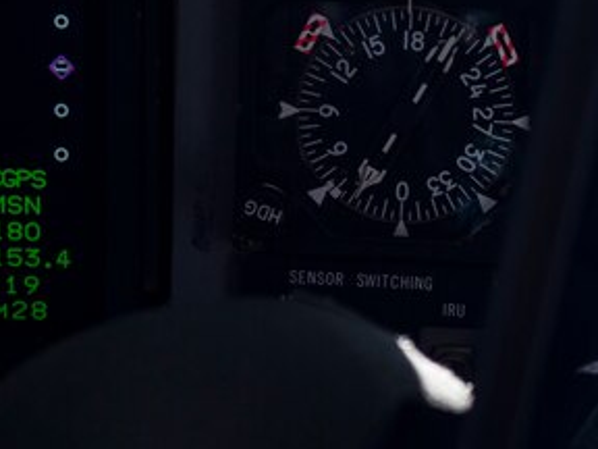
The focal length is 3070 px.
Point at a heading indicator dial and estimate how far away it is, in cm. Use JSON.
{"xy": [405, 117], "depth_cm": 82.7}
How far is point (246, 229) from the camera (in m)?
0.833
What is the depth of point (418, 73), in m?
0.825
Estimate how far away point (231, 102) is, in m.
0.829
